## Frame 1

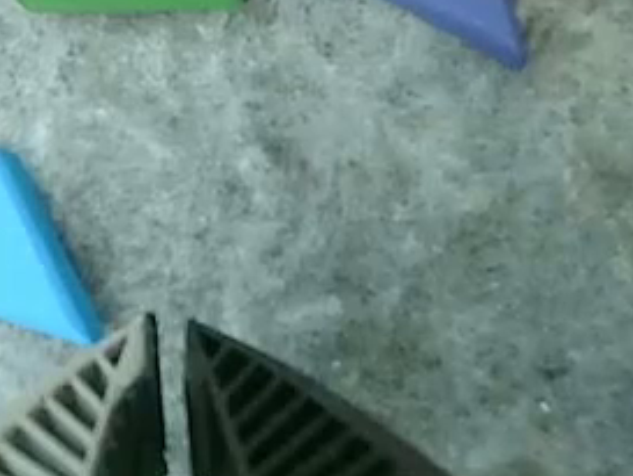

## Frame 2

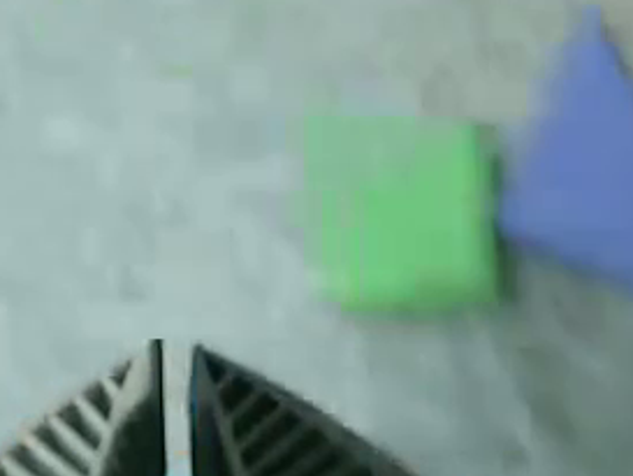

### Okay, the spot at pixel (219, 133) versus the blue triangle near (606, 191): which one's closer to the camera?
the blue triangle near (606, 191)

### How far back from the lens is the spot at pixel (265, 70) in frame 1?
approximately 156 mm

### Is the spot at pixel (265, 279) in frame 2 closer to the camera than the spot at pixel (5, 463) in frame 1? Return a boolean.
false

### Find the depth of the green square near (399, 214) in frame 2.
approximately 212 mm

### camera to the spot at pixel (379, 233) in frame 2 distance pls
approximately 212 mm

